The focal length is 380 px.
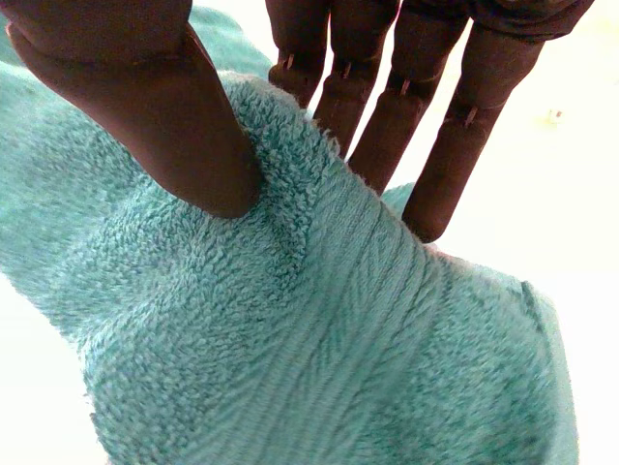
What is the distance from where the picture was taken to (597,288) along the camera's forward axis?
0.38 meters

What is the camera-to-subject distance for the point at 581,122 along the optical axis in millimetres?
452

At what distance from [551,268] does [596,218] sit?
14.0cm

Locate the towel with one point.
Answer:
(290, 338)

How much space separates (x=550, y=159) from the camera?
0.49 metres

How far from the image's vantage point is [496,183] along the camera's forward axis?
0.45 m

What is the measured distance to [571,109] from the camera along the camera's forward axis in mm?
456

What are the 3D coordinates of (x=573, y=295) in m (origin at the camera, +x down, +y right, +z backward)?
(0.064, 0.258, -0.365)

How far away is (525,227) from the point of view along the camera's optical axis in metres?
0.41

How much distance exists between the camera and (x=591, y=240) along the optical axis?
42.2cm

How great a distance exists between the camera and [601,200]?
46.1 cm

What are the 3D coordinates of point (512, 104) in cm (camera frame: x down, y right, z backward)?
(-16.4, 27.1, -49.7)
